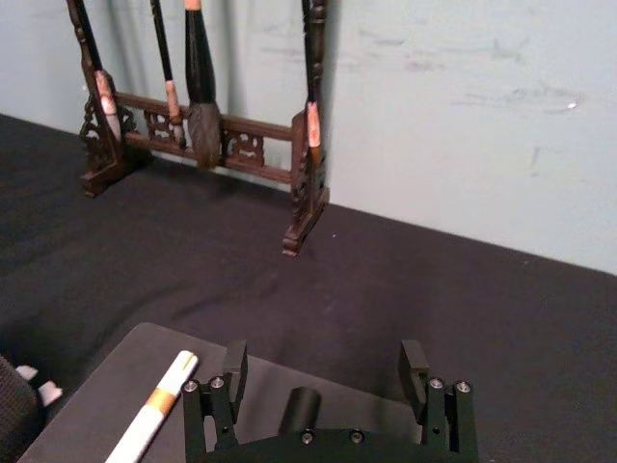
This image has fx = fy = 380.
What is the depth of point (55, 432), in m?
0.231
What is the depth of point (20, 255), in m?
0.358
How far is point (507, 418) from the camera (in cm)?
24.9
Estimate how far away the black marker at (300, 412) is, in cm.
23.0
